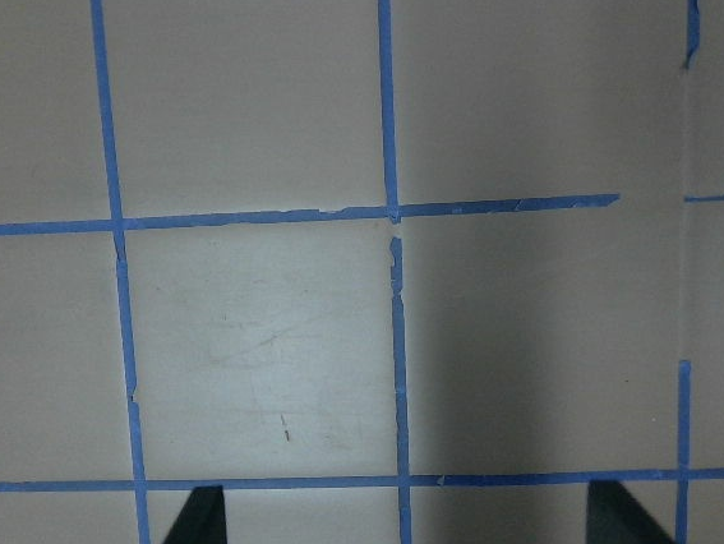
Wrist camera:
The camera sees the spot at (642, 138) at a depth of 18.9 in.
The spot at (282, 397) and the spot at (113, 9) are 14.0 in apart.
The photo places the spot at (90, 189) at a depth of 19.9 in.
